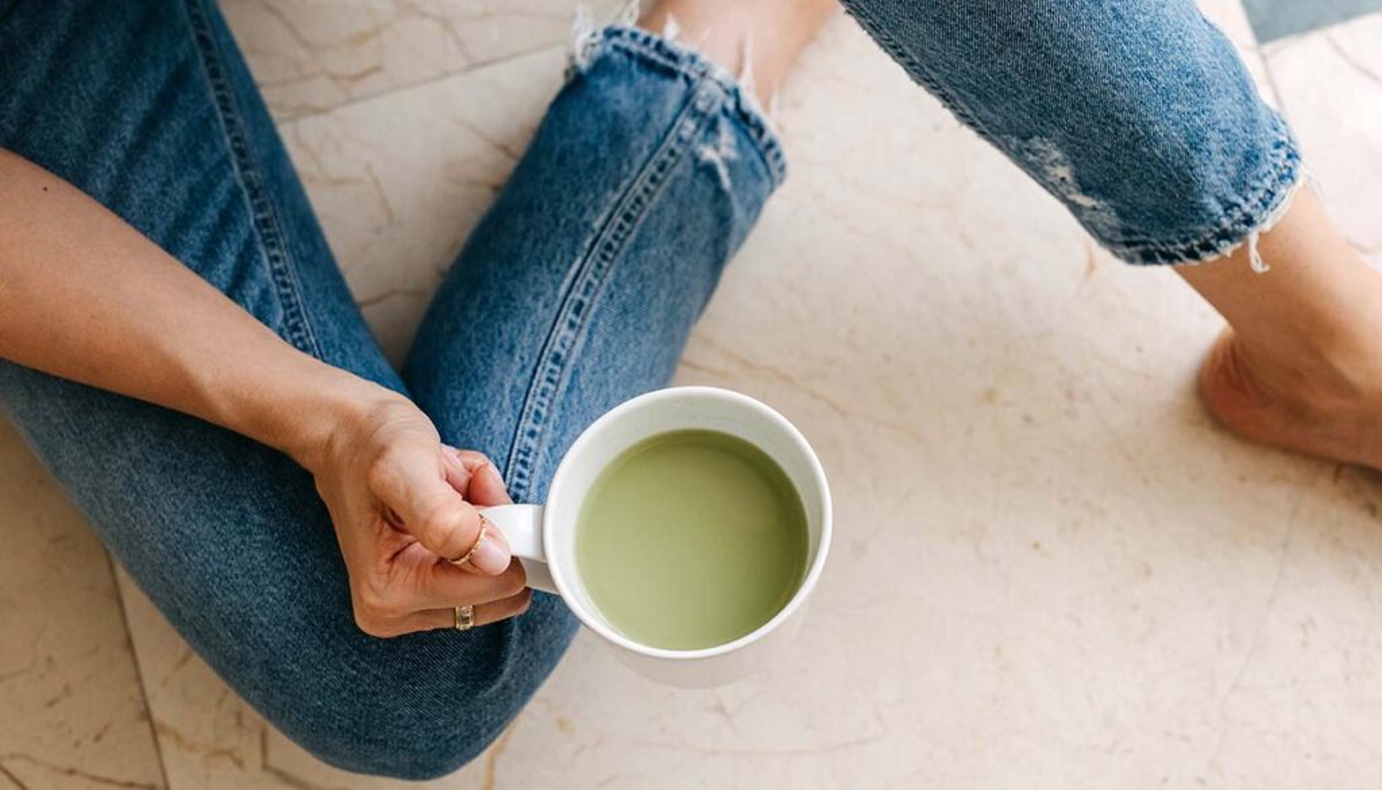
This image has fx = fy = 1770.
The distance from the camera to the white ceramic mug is 627 millimeters.
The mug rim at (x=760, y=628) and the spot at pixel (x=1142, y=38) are 252 millimeters apart.
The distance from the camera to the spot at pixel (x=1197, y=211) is 676 millimeters.
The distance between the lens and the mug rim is 603 millimeters.
